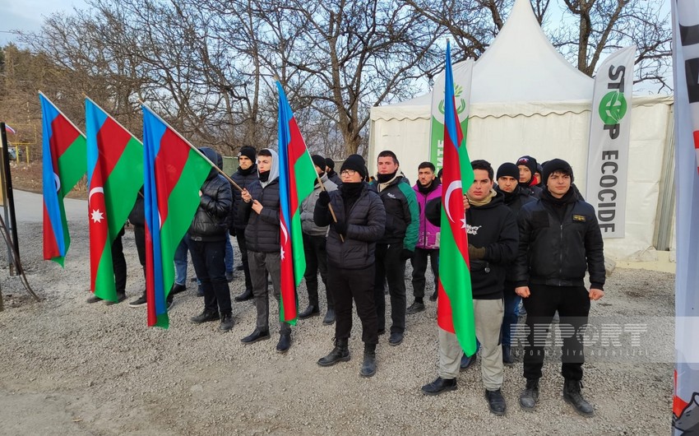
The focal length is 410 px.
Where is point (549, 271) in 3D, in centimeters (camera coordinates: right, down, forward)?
(140, 38, 289)

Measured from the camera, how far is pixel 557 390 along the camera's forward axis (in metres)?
3.26

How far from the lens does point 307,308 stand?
5.05 metres

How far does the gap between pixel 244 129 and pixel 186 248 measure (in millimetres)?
13096

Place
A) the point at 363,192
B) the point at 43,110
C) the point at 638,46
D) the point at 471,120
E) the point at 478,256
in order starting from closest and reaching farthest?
the point at 478,256 < the point at 363,192 < the point at 43,110 < the point at 471,120 < the point at 638,46

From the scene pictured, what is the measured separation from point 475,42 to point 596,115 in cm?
1021

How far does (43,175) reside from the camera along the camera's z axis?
4.60 meters

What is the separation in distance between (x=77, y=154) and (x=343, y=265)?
11.6 ft

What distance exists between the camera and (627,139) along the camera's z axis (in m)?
6.71

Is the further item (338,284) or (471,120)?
(471,120)

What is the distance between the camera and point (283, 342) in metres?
3.99

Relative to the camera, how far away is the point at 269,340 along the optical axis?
421 centimetres

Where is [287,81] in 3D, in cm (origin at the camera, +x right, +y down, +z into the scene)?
(-240, -528, 1596)

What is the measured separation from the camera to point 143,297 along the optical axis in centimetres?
533

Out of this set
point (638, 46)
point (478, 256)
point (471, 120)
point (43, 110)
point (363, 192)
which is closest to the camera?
point (478, 256)

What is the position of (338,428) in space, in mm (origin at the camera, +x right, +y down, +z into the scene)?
(-76, 1437, 2830)

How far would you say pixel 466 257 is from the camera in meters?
2.77

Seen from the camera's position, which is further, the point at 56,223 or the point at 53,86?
the point at 53,86

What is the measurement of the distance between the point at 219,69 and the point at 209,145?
2993 mm

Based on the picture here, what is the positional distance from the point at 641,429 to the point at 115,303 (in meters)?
5.55

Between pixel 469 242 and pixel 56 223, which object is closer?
pixel 469 242

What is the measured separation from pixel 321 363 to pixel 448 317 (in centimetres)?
134

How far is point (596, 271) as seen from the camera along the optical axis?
2.91 m
